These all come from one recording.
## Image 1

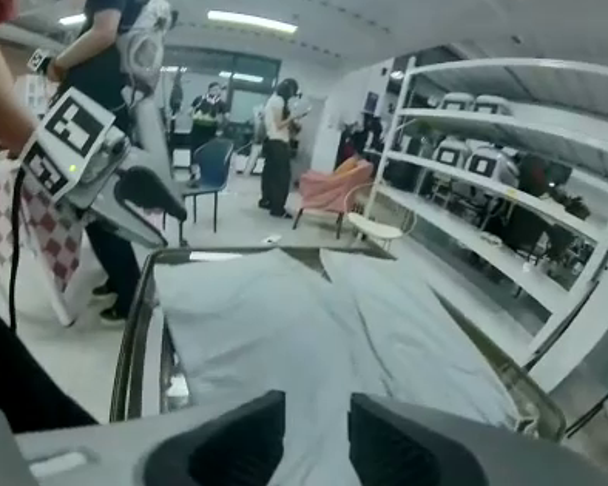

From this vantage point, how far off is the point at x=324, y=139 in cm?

489.0 cm

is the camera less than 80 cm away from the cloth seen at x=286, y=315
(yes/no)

Yes

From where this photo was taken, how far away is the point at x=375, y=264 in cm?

59.0 cm

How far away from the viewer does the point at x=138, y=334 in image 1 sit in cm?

26.8 cm

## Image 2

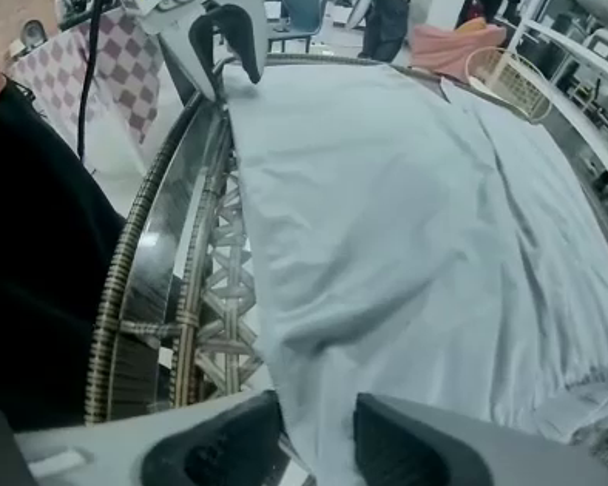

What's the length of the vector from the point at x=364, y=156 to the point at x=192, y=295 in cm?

17.7 cm

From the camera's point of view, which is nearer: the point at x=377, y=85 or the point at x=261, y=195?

The point at x=261, y=195

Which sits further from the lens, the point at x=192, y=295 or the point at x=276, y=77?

The point at x=276, y=77

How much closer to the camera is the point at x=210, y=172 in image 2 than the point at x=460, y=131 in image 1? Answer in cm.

162.5 cm

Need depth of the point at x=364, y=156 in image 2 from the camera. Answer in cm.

19.8 cm

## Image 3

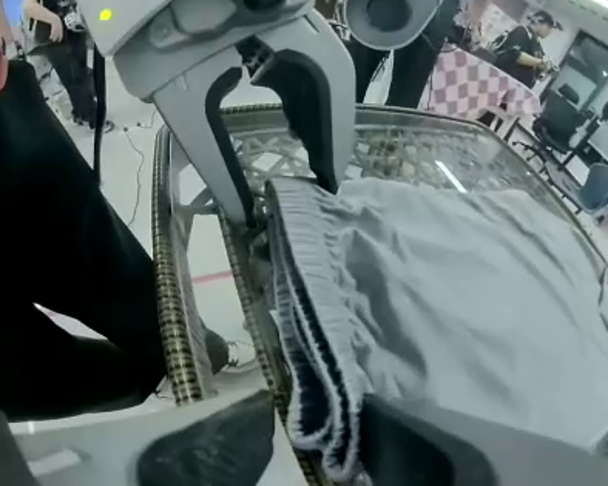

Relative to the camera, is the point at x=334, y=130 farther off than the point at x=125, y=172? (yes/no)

No

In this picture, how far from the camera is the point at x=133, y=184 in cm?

111.3 cm

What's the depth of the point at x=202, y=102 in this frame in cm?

10.3 cm

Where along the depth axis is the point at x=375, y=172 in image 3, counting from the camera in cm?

26.9 cm

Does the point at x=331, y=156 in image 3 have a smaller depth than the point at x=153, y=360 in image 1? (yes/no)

Yes

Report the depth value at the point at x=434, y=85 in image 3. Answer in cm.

98.4 cm

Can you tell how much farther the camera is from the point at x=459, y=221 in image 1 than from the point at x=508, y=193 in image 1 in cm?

73.5 cm

